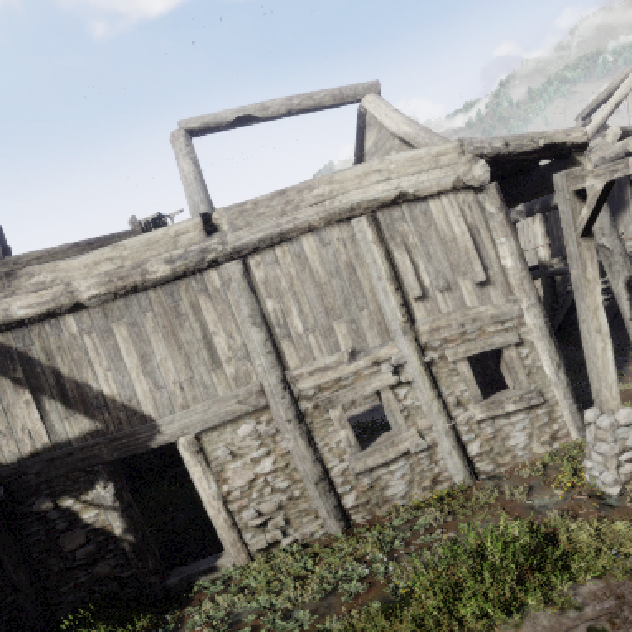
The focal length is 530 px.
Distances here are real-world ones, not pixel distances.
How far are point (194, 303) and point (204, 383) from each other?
1.33 metres

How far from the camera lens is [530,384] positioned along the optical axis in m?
9.58

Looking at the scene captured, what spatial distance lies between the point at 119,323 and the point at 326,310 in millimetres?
3385

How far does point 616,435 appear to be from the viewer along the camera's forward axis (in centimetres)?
749

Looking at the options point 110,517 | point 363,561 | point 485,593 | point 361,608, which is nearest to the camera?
point 485,593

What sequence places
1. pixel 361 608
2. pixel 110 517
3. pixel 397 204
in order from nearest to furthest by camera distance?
pixel 361 608 → pixel 110 517 → pixel 397 204

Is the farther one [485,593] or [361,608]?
[361,608]

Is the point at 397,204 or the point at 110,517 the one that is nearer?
the point at 110,517

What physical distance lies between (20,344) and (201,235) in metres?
3.30

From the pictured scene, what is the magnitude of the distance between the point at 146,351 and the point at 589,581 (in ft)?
23.7

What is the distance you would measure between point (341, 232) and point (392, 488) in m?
4.61

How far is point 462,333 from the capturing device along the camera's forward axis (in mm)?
9495

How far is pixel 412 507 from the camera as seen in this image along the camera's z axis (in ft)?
29.0

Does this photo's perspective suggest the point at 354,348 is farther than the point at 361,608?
Yes

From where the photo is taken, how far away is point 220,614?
296 inches

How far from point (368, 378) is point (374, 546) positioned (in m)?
2.86

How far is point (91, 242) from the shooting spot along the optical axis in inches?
360

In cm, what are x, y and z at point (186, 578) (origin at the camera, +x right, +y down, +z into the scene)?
(-219, 444, 863)

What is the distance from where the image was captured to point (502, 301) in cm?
958

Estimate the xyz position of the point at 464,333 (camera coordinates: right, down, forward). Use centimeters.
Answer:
(271, 34, 950)

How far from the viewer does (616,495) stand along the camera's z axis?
743 cm

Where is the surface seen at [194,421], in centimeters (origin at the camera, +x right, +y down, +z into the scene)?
(-200, 177, 881)

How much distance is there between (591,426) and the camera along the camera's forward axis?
308 inches
